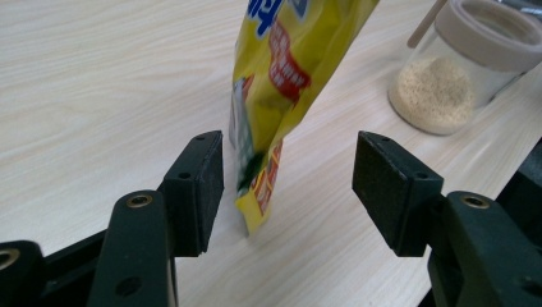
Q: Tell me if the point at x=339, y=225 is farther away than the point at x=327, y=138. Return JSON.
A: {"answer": false}
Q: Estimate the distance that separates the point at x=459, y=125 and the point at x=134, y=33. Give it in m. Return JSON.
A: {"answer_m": 0.315}
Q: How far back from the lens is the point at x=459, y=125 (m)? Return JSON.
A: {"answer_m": 0.250}
